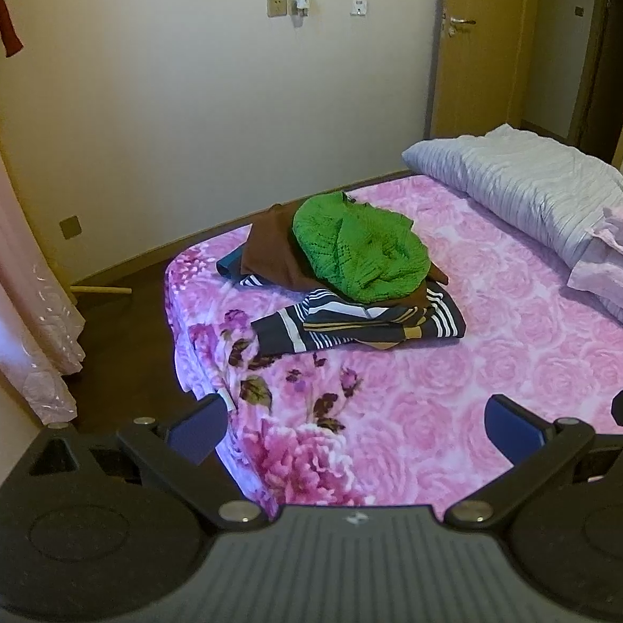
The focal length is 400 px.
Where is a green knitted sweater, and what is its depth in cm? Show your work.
Position in the image: (363, 251)
Endpoints: (292, 225), (426, 276)
Span in pixels = √((426 − 292)² + (276 − 225)²) = 143 px
True span ≈ 29.9 cm
Distance = focal length × true span / span in pixels = 400 × 29.9 / 143 = 83.6 cm
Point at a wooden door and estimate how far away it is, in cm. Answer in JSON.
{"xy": [469, 55], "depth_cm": 173.5}
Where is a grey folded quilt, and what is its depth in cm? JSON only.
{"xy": [528, 182], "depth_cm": 95.3}
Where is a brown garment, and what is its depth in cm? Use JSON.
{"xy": [272, 246], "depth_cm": 77.8}
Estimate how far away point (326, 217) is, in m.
0.842
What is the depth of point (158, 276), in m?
1.628
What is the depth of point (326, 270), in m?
0.756
